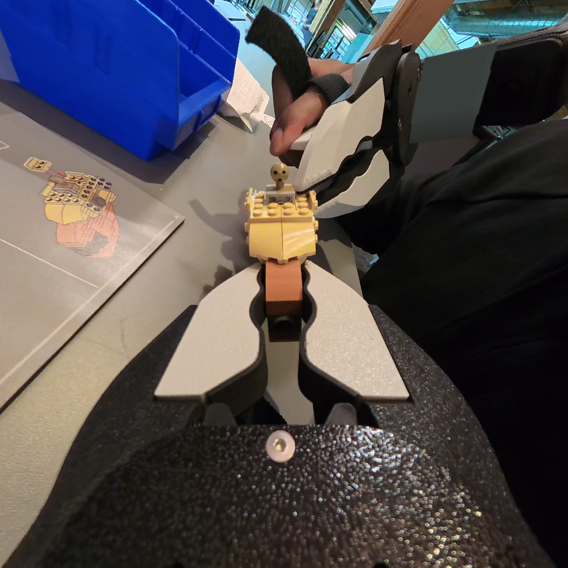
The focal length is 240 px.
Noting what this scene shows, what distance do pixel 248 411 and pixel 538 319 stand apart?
0.233 m

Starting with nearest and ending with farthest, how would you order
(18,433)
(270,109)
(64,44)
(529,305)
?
(18,433) < (64,44) < (529,305) < (270,109)

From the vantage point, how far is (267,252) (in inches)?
4.42

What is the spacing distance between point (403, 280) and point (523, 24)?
5101mm

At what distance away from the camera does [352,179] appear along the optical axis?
0.507 feet

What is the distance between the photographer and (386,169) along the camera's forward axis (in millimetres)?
183

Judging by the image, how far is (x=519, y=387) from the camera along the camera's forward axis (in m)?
0.182

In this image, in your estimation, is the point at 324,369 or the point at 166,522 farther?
the point at 324,369

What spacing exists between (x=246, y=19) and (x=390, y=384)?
314.5 centimetres

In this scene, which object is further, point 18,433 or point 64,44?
point 64,44

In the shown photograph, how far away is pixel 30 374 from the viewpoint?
102mm

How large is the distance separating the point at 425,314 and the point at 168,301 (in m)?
0.248

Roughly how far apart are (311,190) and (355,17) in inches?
277.72

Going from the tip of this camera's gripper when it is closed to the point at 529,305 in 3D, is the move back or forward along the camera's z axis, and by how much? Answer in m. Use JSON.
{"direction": "forward", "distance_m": 0.051}

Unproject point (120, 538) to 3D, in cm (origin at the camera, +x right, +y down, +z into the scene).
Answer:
(-2.6, 4.1, 3.8)

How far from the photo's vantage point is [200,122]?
242mm

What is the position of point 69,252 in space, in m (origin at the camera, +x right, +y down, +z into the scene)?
(-0.125, -0.018, 0.139)

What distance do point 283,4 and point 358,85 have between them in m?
6.662

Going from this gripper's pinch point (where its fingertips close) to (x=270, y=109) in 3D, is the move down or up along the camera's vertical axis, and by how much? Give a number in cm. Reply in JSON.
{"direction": "up", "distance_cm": 40.9}

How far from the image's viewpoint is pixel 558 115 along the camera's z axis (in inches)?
133.39

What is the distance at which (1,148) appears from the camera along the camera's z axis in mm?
149

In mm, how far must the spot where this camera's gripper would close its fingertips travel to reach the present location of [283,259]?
34

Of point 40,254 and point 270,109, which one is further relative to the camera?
point 270,109

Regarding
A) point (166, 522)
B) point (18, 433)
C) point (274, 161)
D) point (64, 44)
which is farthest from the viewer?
point (274, 161)

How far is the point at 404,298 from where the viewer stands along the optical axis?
28.2cm

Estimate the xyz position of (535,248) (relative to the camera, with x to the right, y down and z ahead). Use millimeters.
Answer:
(222, -32, 211)

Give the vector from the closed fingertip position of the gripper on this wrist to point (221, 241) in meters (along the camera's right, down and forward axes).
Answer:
(-0.058, -0.028, 0.079)
